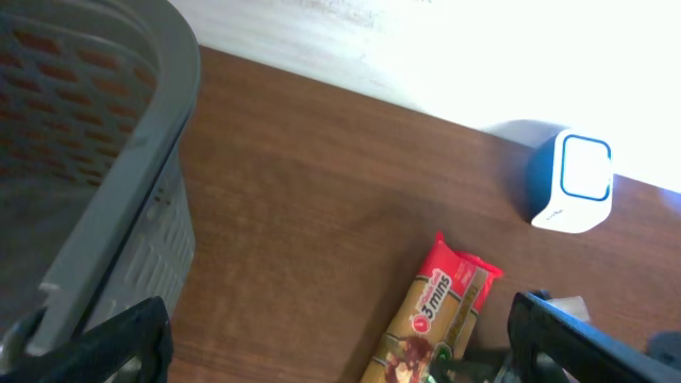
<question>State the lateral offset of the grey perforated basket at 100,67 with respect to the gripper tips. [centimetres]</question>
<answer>16.1cm to the left.</answer>
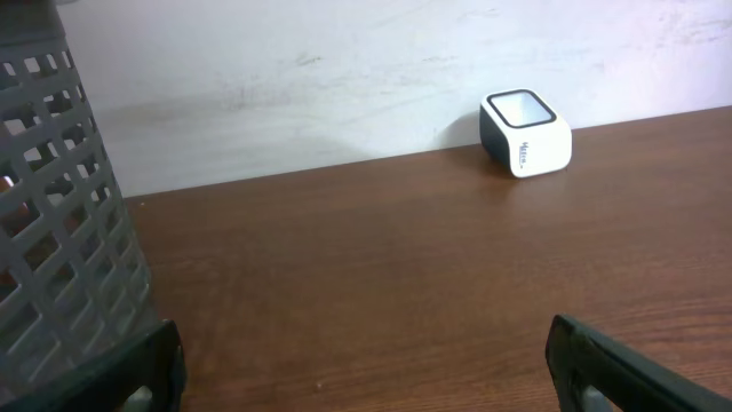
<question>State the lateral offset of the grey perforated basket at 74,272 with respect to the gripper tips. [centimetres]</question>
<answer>19.7cm to the left.</answer>
